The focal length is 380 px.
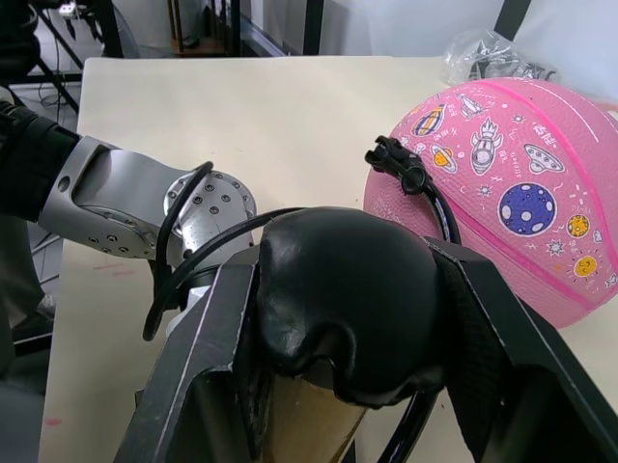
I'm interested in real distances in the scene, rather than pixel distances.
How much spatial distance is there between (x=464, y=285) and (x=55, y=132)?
233 millimetres

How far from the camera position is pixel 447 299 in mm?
72

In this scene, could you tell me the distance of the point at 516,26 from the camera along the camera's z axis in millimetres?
848

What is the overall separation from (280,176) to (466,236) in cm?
25.5

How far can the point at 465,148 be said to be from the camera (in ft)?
0.669

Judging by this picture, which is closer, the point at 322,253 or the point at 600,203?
the point at 322,253

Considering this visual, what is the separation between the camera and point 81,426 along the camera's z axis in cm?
21.1

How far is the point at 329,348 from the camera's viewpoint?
0.063m

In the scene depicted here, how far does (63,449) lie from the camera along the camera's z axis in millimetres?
202

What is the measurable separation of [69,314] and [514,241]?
0.285 meters

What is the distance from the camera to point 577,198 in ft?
0.608

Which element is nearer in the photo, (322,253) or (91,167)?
(322,253)

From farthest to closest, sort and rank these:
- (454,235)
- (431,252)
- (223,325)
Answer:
(454,235) > (431,252) > (223,325)

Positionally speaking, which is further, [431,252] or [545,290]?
[545,290]

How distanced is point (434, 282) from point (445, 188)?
0.142m

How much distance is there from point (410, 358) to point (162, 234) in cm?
18.1

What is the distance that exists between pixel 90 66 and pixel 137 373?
59.9 cm

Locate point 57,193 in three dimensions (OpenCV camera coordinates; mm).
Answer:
(-136, -20, 204)

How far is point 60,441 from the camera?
205 mm

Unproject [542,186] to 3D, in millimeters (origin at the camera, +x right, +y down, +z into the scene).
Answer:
(118, -22, 188)

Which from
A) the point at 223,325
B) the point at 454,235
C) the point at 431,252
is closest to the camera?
the point at 223,325

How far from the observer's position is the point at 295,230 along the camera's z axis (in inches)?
2.96

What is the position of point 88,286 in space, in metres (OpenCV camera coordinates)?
(-0.163, 0.042, 0.280)
